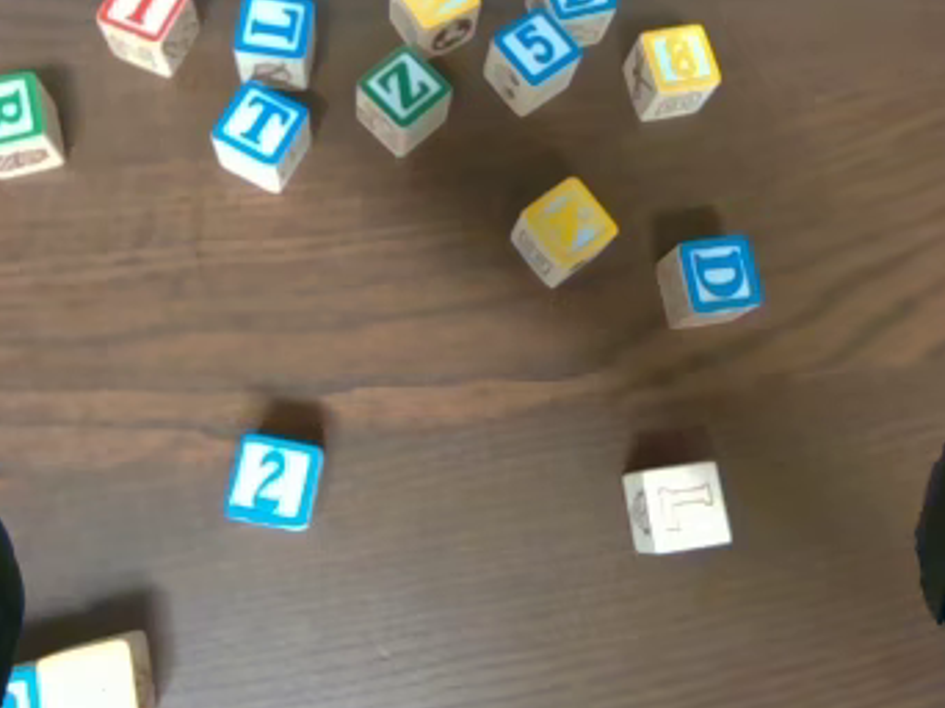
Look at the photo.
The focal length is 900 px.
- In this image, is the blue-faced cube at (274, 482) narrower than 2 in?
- Yes
